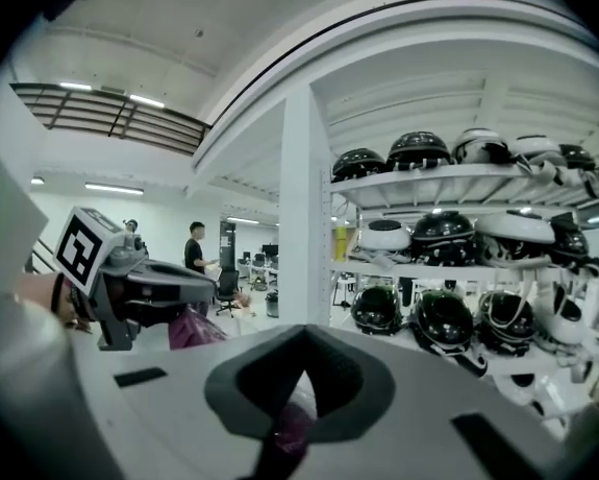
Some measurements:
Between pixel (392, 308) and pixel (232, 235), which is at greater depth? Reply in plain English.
That's pixel (232, 235).

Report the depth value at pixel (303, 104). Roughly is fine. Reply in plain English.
Roughly 84 centimeters from the viewpoint.

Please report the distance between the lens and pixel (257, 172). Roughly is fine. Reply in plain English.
Approximately 271 centimeters.

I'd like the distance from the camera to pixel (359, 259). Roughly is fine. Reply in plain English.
75 centimeters, roughly.

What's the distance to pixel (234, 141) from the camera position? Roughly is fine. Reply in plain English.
Pixel (234, 141) sits about 147 centimeters away.

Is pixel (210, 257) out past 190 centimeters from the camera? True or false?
True.

